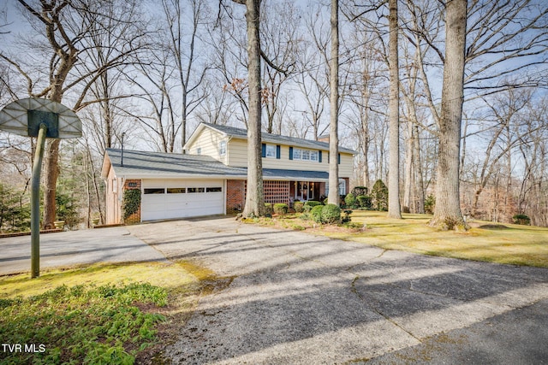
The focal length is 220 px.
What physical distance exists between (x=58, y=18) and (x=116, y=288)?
12709mm

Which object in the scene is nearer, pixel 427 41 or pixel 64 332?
pixel 64 332

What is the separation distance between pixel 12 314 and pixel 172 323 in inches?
78.5

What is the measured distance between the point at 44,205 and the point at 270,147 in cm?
1273

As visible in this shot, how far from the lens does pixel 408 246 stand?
19.6ft

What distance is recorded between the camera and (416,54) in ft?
51.0

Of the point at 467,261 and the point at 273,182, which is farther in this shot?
the point at 273,182

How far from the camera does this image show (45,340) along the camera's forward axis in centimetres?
224

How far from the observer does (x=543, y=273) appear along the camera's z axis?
4082 mm

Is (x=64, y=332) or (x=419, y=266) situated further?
(x=419, y=266)

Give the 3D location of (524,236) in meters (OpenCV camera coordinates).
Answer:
(7.85, 1.69, 7.04)

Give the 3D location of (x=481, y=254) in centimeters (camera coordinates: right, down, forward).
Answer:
(484, 168, 523)

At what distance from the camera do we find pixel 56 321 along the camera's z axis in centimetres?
254

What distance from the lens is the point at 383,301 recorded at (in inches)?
122

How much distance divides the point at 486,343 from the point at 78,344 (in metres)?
4.00

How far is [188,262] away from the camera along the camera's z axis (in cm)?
473

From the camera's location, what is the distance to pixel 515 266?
177 inches

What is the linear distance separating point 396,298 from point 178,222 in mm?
9669

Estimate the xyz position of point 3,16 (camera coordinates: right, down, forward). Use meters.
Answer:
(-6.28, -3.86, 5.22)

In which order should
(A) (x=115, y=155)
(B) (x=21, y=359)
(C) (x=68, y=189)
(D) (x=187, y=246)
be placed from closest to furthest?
(B) (x=21, y=359) < (D) (x=187, y=246) < (A) (x=115, y=155) < (C) (x=68, y=189)

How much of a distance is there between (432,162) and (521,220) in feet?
38.2

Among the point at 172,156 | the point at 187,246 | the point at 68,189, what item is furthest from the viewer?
the point at 68,189

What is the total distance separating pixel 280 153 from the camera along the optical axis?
17.2 m
